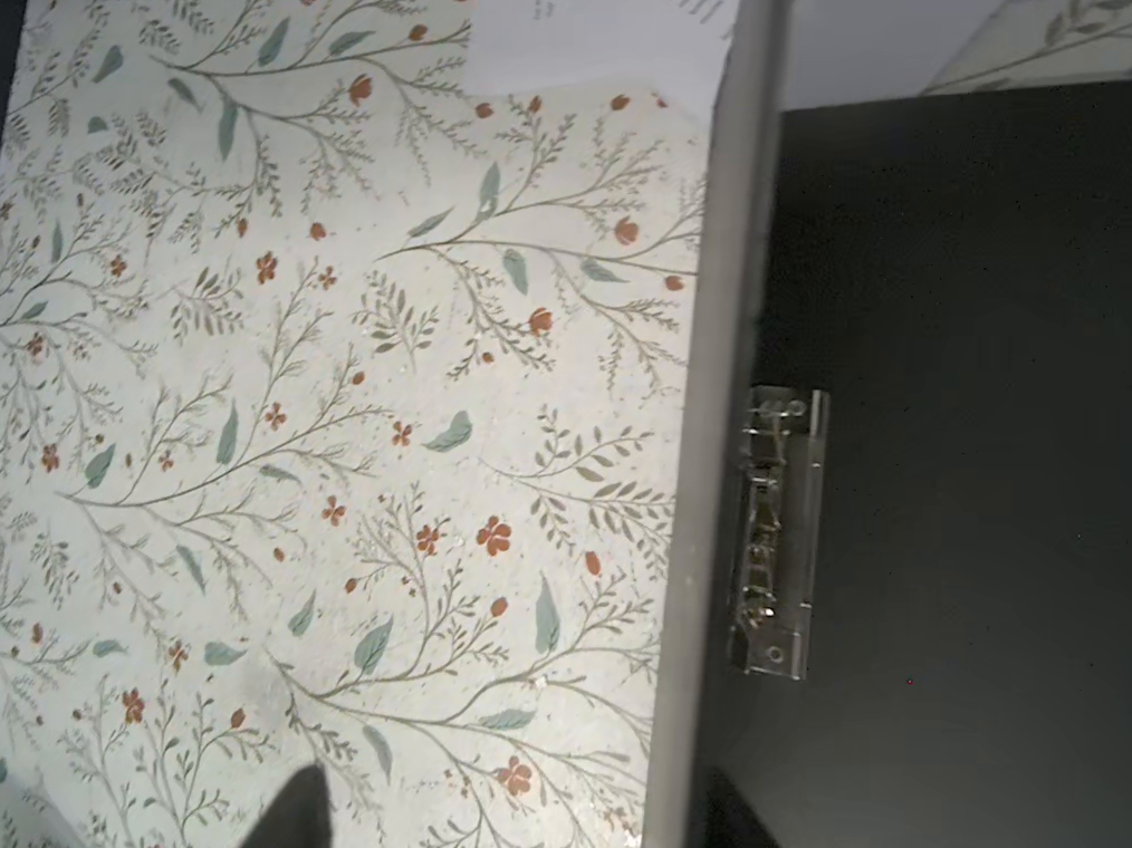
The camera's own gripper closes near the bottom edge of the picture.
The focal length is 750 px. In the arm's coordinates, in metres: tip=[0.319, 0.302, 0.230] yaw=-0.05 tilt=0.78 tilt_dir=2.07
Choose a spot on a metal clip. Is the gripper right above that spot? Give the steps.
Metal clip: pixel (775, 528)
Where the gripper would land: (766, 617)
Offset right in the picture ≈ 0.005 m
Offset up in the picture ≈ 0.031 m
Picture right, in the arm's axes = (cos(yaw), sin(yaw)) = (cos(-0.05), sin(-0.05)) = (0.999, -0.050)
Picture up, in the arm's axes = (-sin(yaw), cos(yaw)) = (0.050, 0.999)
Move = offset right · picture right + offset up · picture up = 0.005 · (0.999, -0.050) + 0.031 · (0.050, 0.999) = (0.007, 0.031) m
Target = tip + move = (0.319, 0.302) + (0.007, 0.031) = (0.326, 0.333) m
Length of the move = √(0.007² + 0.031²) = 0.032 m
Lined up (within 0.02 m)? 0.032 ≥ 0.02, so no
